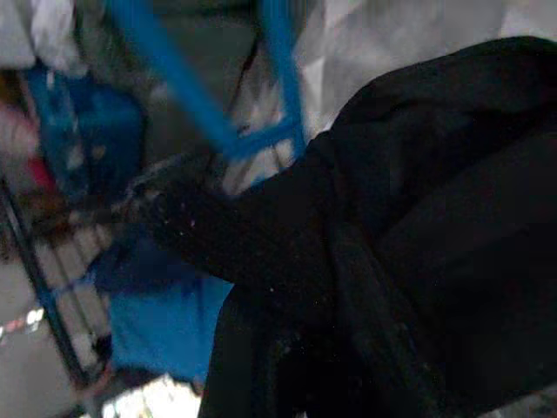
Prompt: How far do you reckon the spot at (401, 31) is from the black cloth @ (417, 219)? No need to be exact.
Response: About 88 centimeters

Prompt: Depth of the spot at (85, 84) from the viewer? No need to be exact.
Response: About 101 centimeters

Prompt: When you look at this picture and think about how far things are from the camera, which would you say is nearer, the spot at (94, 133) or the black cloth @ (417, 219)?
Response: The black cloth @ (417, 219)

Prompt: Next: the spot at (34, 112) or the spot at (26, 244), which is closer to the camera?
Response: The spot at (26, 244)

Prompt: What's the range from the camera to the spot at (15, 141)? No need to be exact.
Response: About 108 centimeters

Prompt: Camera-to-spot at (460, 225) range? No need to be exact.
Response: About 10 centimeters

